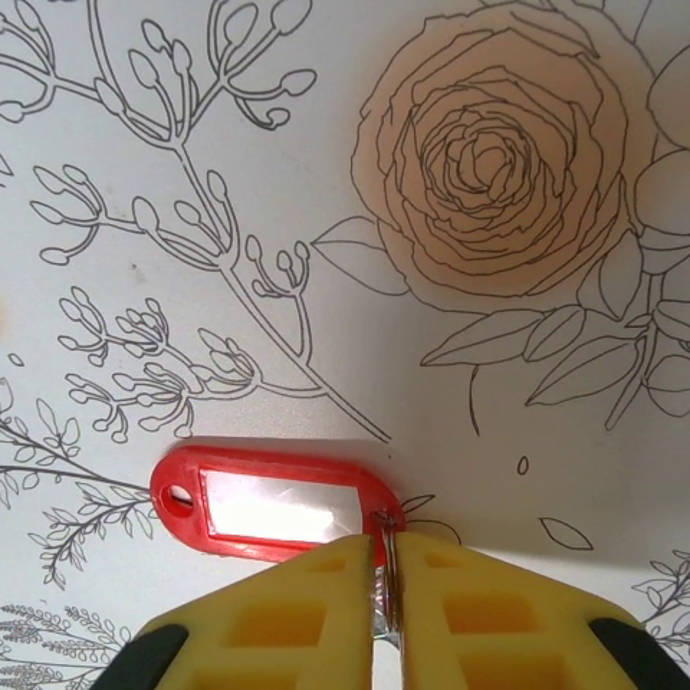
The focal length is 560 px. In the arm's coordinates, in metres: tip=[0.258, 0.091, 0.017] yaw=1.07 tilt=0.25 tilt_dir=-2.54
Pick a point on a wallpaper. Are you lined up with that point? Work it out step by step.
Wallpaper: pixel (493, 252)
Spot straight below the gripper: (392, 533)
Offset right in the image ≈ 0.016 m
Offset up in the image ≈ 0.051 m
Image right, in the arm's axes = (cos(yaw), sin(yaw)) = (cos(1.07), sin(1.07)) = (0.480, 0.877)
Image up, in the arm's axes = (-sin(yaw), cos(yaw)) = (-0.877, 0.480)
Move = offset right × image right + offset up × image up = 0.016 × (0.480, 0.877) + 0.051 × (-0.877, 0.480) = (-0.037, 0.039) m
Goal = tip + move = (0.258, 0.091) + (-0.037, 0.039) = (0.221, 0.130) m
Distance to move = √((-0.037)² + 0.039²) = 0.054 m
Lined up (within 0.02 m)? 0.054 ≥ 0.02, so no
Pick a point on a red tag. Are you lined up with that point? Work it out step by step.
Red tag: pixel (235, 502)
Spot straight below the gripper: (392, 533)
Offset right in the image ≈ -0.029 m
Offset up in the image ≈ 0.003 m
Image right, in the arm's axes = (cos(yaw), sin(yaw)) = (cos(1.07), sin(1.07)) = (0.480, 0.877)
Image up, in the arm's axes = (-sin(yaw), cos(yaw)) = (-0.877, 0.480)
Move = offset right × image right + offset up × image up = -0.029 × (0.480, 0.877) + 0.003 × (-0.877, 0.480) = (-0.017, -0.024) m
Goal = tip + move = (0.258, 0.091) + (-0.017, -0.024) = (0.241, 0.067) m
Distance to move = √((-0.017)² + (-0.024)²) = 0.029 m
Lined up (within 0.02 m)? 0.029 ≥ 0.02, so no
